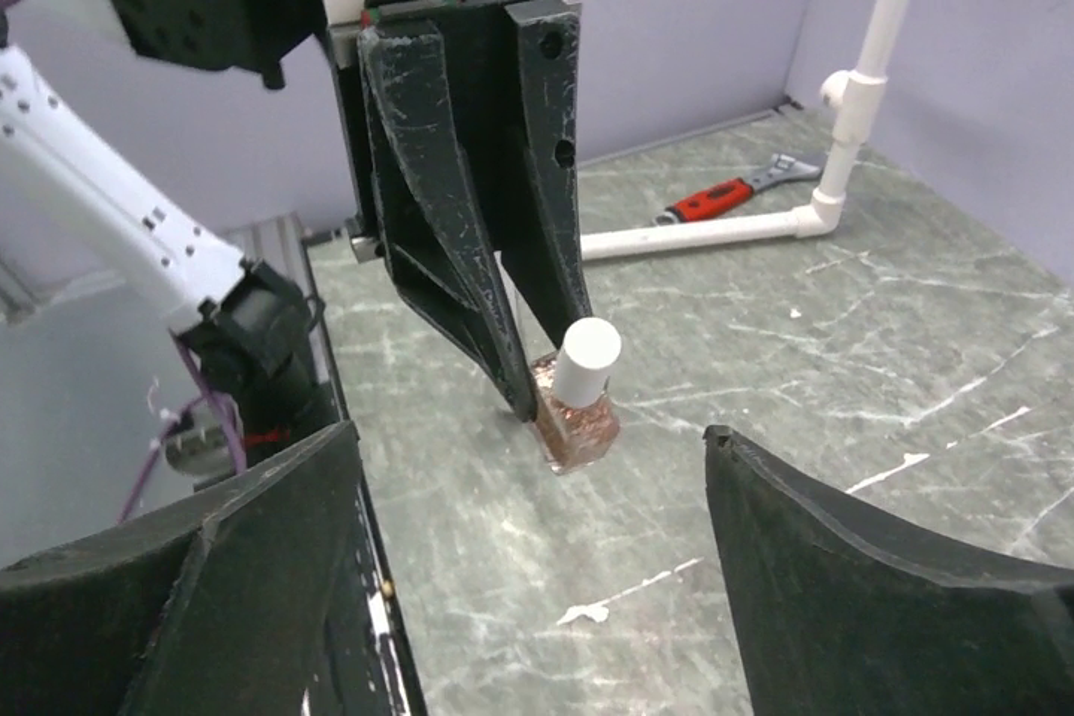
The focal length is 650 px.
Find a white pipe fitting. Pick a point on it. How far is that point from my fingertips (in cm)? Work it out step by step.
Where the fingertips would meet: pixel (526, 436), depth ≈ 14.9 cm
White pipe fitting: pixel (589, 342), depth ≈ 17.8 cm
Forward = object depth − fingertip depth = 17.8 − 14.9 = 2.9 cm
Right of the fingertips ≈ 1.6 cm
Down from the fingertips ≈ -2.2 cm
Total distance = √(forward² + right² + down²) = √(2.9² + 1.6² + (-2.2)²) = 4.0 cm
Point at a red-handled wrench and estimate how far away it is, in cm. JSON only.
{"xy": [700, 208], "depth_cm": 73.7}
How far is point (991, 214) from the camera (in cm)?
70.7
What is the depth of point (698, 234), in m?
0.69
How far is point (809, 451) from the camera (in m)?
0.54
